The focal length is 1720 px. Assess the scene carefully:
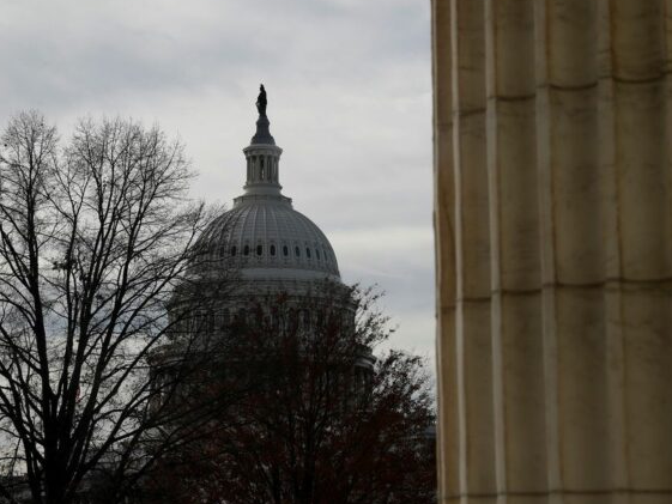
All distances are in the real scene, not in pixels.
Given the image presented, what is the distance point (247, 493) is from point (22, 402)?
36.4ft

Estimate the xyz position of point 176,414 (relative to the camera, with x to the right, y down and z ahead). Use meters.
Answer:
(-3.39, 3.47, 36.79)

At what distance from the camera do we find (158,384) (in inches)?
1453

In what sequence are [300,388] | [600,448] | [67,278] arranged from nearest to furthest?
[600,448], [67,278], [300,388]

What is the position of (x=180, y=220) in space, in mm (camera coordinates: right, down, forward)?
(-3417, -684, 37942)

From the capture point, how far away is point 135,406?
35721 mm

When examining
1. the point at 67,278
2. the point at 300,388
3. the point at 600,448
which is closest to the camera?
the point at 600,448

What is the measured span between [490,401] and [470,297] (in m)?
0.57

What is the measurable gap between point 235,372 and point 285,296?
14875 mm

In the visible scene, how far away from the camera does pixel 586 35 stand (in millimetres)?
8944

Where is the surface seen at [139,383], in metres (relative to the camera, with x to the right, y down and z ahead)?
(-4.18, 2.80, 36.82)

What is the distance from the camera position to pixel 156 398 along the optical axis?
3756 cm

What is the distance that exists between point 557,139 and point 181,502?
3094cm

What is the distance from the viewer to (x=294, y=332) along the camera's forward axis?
49.7 metres

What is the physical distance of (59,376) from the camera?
36.4 m

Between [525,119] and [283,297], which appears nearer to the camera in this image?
[525,119]

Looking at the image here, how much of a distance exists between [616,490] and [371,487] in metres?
37.5

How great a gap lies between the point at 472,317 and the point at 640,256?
40.1 inches

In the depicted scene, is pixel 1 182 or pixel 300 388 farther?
pixel 300 388

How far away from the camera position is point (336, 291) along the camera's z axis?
5706cm

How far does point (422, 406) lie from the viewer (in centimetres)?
5180

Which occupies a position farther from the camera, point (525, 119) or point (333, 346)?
point (333, 346)

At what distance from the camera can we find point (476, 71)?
370 inches
